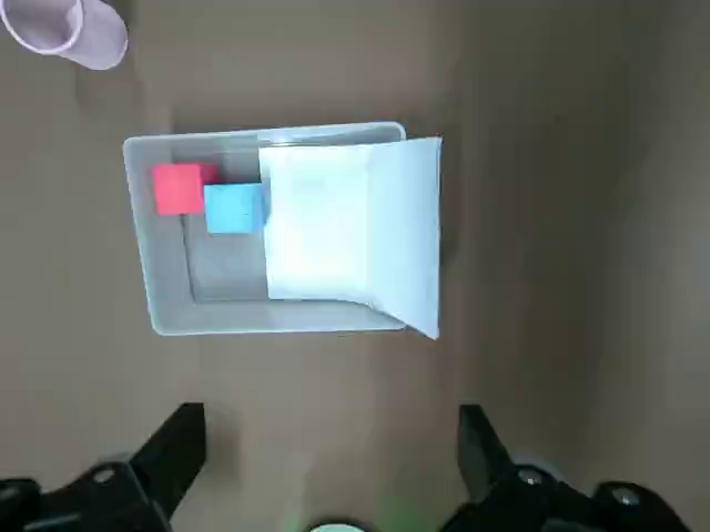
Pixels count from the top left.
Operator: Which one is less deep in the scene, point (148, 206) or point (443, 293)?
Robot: Point (148, 206).
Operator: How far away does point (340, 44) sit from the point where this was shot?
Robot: 54.6 centimeters.
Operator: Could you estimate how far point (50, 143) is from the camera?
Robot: 58.7 centimeters.
